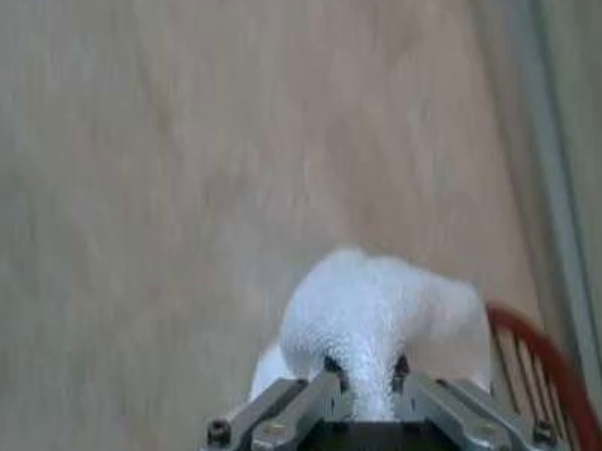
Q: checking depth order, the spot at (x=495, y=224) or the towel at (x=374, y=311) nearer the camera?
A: the towel at (x=374, y=311)
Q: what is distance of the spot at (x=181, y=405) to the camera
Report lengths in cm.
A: approx. 39.8 cm
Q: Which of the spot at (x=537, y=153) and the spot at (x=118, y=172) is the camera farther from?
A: the spot at (x=537, y=153)
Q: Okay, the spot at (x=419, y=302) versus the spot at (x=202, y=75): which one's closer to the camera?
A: the spot at (x=419, y=302)
